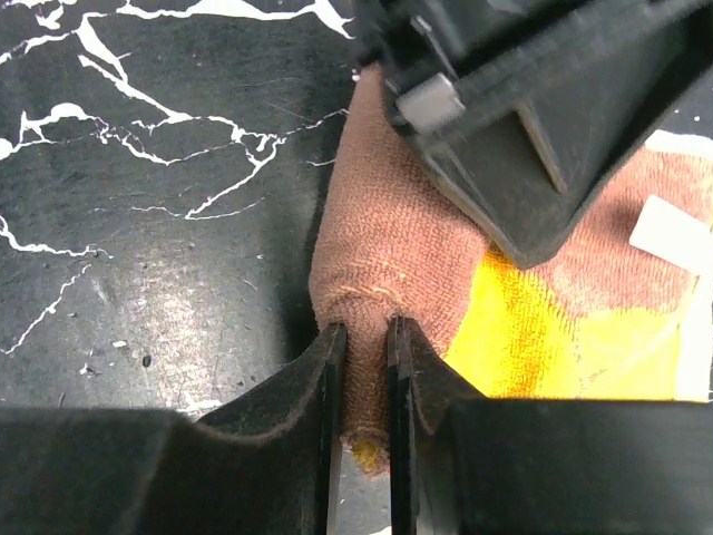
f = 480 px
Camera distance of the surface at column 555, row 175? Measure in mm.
115 millimetres

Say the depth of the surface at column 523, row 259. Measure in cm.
14.6 centimetres

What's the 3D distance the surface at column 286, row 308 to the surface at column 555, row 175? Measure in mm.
97 millimetres

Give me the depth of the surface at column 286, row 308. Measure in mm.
168 millimetres

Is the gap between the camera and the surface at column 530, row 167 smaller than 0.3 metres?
yes

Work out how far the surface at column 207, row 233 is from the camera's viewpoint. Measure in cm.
16.4 centimetres

